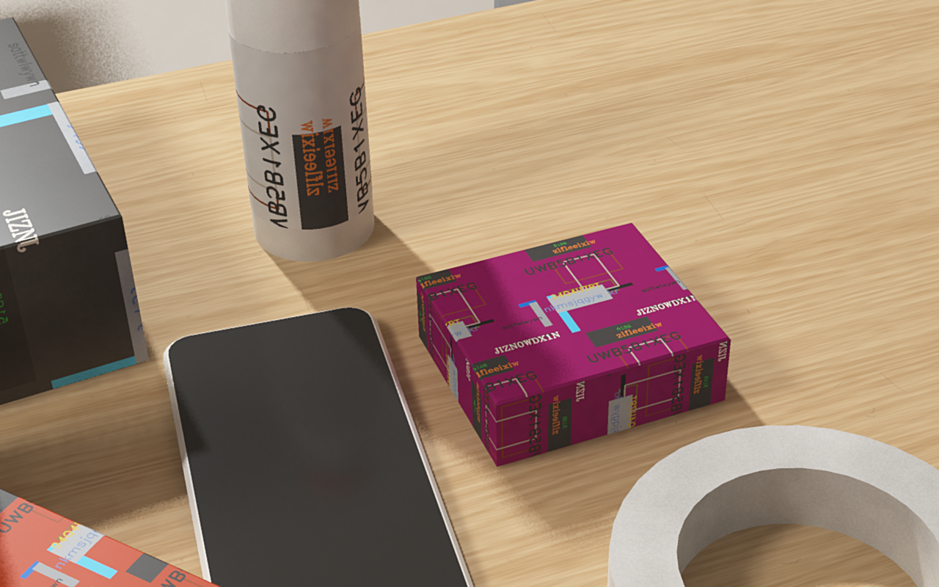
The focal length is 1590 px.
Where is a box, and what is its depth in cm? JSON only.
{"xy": [570, 342], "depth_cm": 52.6}
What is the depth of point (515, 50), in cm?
74.2
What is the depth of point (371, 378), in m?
0.544
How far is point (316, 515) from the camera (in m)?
0.493
